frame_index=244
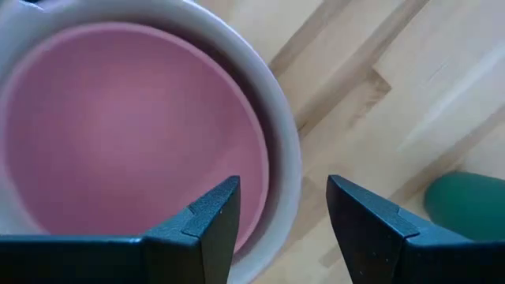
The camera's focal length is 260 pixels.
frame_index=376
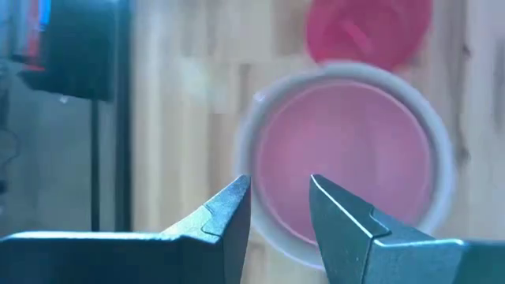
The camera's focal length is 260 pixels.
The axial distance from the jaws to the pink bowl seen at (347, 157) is 12.8 cm.
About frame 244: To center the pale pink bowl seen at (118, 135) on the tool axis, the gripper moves 10.1 cm to the left and 0.3 cm up.
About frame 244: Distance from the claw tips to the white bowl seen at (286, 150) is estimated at 2.6 cm.
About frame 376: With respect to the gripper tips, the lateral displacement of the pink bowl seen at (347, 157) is 7.7 cm to the right.
